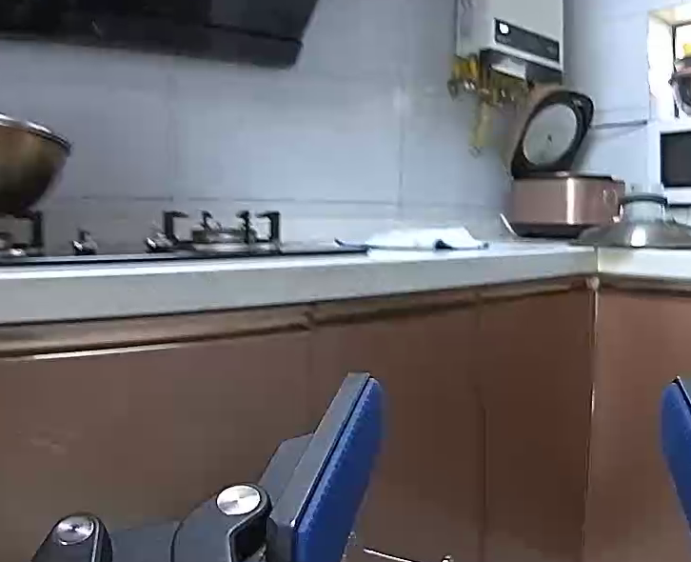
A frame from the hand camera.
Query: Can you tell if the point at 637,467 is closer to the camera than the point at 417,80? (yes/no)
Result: Yes
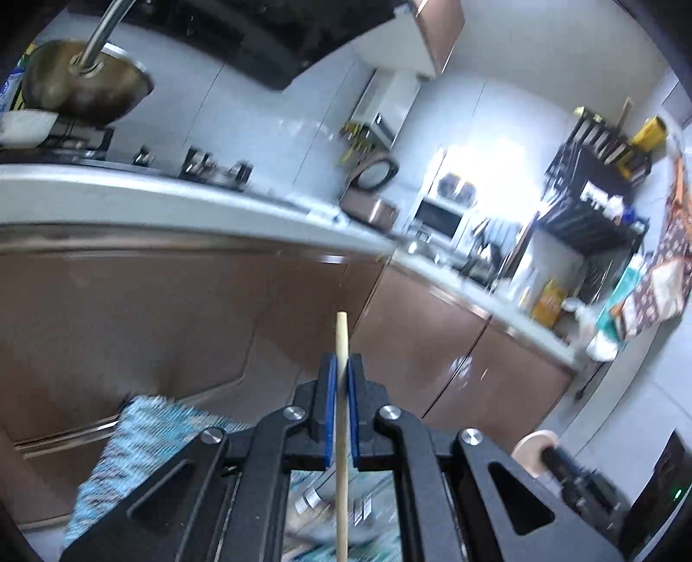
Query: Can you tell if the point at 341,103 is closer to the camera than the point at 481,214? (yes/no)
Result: Yes
